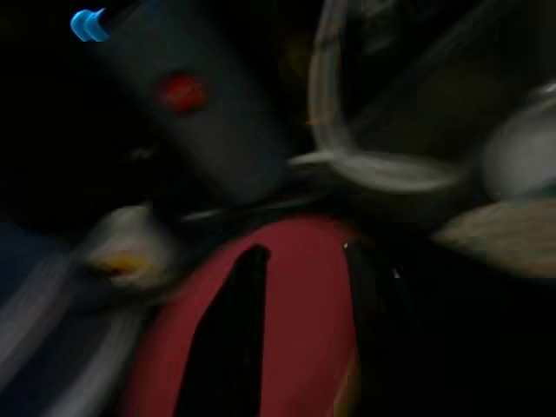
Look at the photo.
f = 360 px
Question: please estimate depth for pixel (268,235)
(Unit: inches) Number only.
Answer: 11.3

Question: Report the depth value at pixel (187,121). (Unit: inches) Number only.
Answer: 14.6

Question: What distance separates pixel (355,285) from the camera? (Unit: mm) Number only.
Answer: 88

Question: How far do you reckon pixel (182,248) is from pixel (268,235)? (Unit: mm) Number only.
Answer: 186

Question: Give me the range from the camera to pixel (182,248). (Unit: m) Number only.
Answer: 0.436

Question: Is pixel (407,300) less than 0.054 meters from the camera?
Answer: No.

